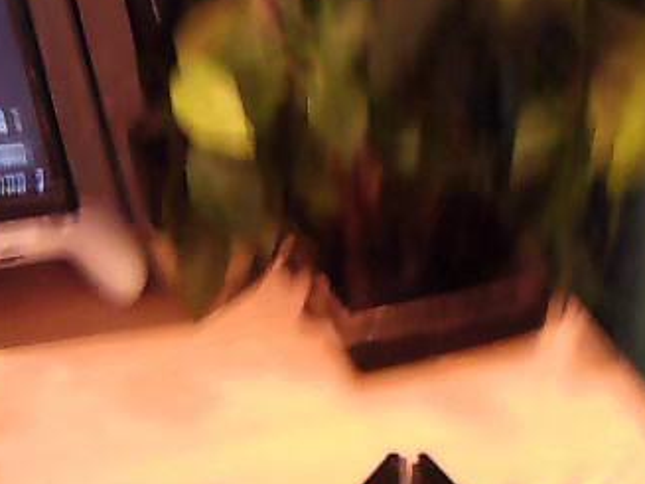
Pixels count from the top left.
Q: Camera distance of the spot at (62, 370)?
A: 0.530 m
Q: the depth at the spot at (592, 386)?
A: 0.462 m
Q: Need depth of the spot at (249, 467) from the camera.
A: 0.442 m
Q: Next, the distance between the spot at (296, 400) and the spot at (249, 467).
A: 0.052 m
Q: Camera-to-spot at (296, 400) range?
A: 0.482 m
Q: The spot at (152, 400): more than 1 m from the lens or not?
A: no
